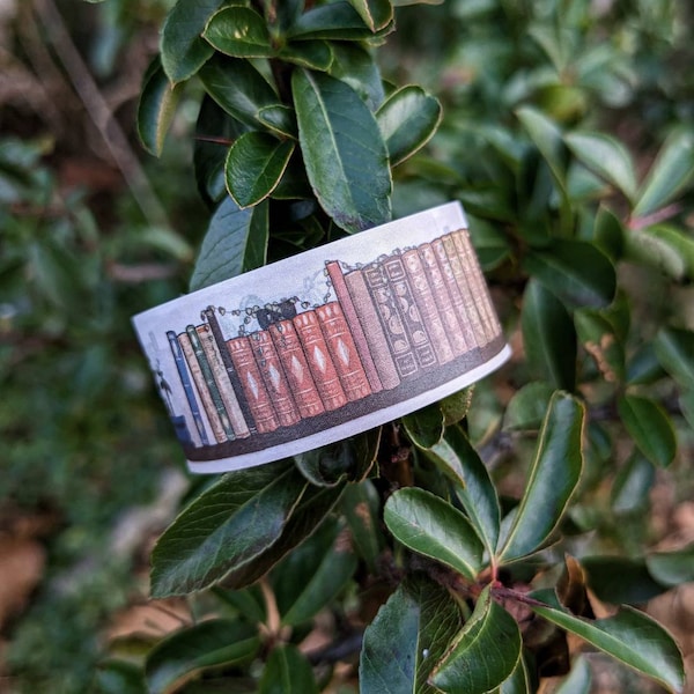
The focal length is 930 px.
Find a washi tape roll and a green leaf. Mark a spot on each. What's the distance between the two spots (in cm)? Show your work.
Washi tape roll: at (324, 341), depth ≈ 10.8 cm
Green leaf: at (548, 478), depth ≈ 11.5 cm
Gap in the image plane ≈ 3.2 cm
Depth gap = 11.5 − 10.8 = 0.7 cm
Total distance = √(gap in the image plane² + depth gap²) = √(3.2² + 0.7²) = 3.3 cm
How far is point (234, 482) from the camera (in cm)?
11.5
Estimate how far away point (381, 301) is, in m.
0.109
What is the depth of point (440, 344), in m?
0.112
